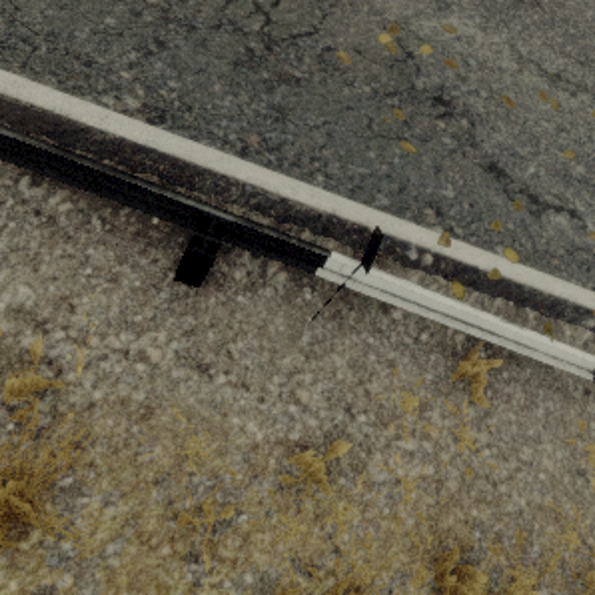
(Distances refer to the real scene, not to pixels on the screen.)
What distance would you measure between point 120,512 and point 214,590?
0.69 meters

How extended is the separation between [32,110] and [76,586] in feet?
9.67

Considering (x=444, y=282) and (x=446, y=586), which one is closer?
(x=446, y=586)

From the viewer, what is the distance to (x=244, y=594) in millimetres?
4098

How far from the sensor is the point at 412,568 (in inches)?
172

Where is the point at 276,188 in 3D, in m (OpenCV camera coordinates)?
(-0.13, -0.85, 4.93)

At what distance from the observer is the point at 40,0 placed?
4907mm

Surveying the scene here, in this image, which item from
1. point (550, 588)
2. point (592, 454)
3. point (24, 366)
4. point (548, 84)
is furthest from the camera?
point (548, 84)

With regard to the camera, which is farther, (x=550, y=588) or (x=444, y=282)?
(x=444, y=282)

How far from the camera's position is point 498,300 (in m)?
5.23

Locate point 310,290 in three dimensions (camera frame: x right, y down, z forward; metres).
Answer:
(0.13, -0.08, 4.86)

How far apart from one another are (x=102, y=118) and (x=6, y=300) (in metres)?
1.37

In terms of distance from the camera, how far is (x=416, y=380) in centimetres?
484

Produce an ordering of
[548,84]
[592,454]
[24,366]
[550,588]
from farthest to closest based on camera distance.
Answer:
[548,84]
[592,454]
[550,588]
[24,366]

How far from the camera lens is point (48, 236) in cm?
454

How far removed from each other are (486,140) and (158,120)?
2847mm

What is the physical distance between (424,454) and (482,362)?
2.56 feet

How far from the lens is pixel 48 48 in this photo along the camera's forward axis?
4.81 meters

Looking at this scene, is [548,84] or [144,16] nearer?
[144,16]

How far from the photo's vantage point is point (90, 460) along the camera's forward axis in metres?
4.15

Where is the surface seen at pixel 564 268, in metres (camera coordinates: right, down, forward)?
(2.39, -0.25, 5.40)

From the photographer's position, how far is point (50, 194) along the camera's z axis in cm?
462

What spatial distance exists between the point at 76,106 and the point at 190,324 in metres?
1.73
